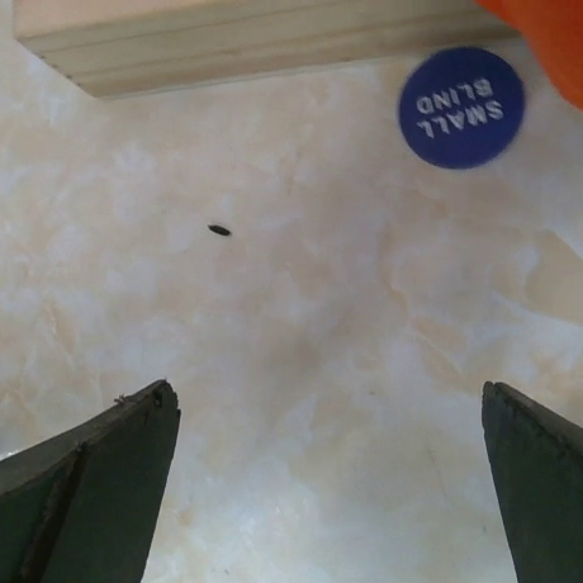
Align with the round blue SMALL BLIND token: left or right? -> Confirmed: right.
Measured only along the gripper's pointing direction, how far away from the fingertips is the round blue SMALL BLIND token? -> Estimated 115mm.
